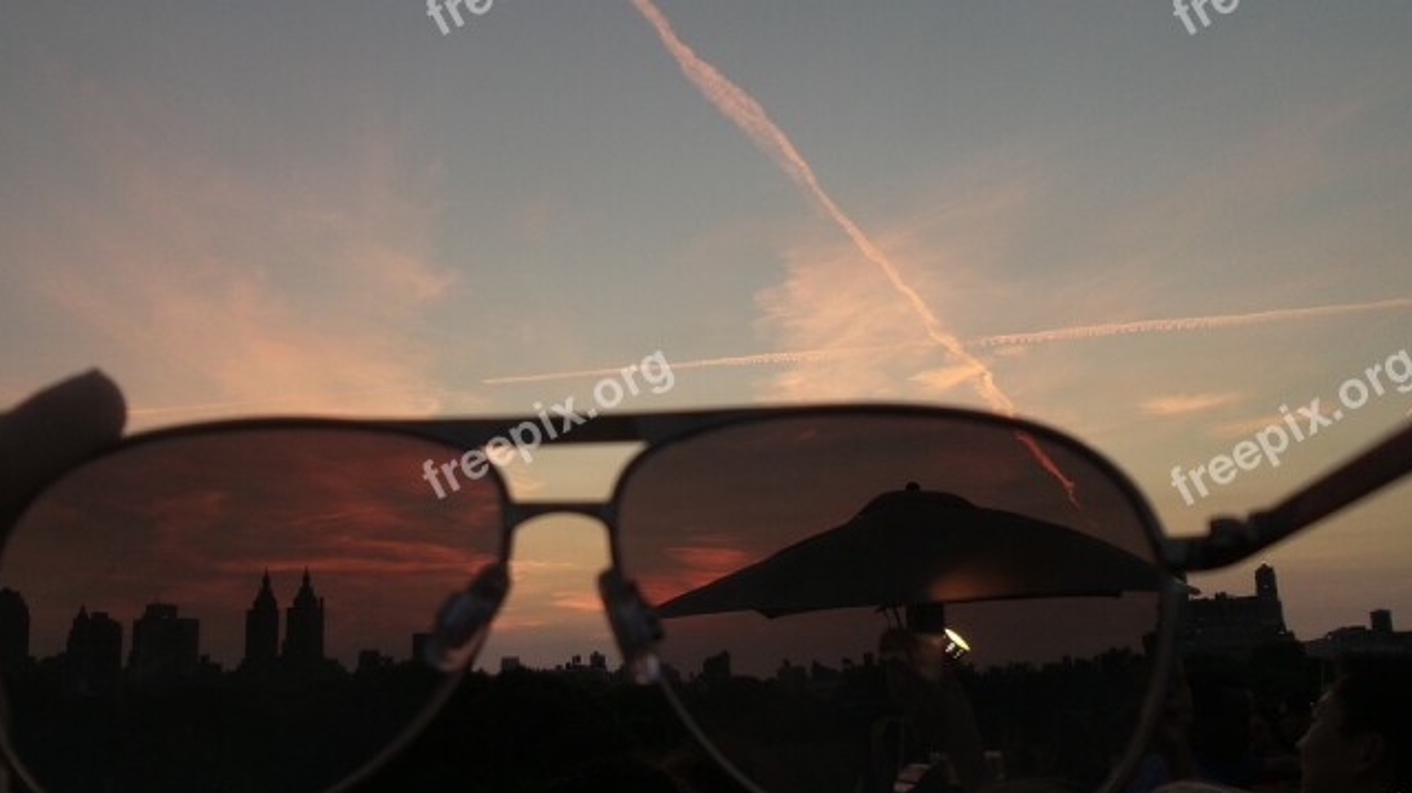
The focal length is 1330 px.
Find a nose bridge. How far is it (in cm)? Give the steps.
Location: (562, 509)
Edges: (507, 511), (615, 515)
Span in the image = √((615 − 507)² + (515 − 511)²) = 108 px
Actual span ≈ 1.1 cm
Depth = focal length × actual span ÷ span in the image = 1330 × 1.1 ÷ 108 = 13.5 cm
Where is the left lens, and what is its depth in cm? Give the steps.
Location: (900, 617)
Edges: (617, 529), (1147, 696)
Span in the image = √((1147 − 617)² + (696 − 529)²) = 556 px
Actual span ≈ 6.1 cm
Depth = focal length × actual span ÷ span in the image = 1330 × 6.1 ÷ 556 = 14.6 cm
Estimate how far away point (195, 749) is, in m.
0.136
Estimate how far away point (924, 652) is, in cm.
14.9
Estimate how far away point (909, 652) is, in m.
0.149
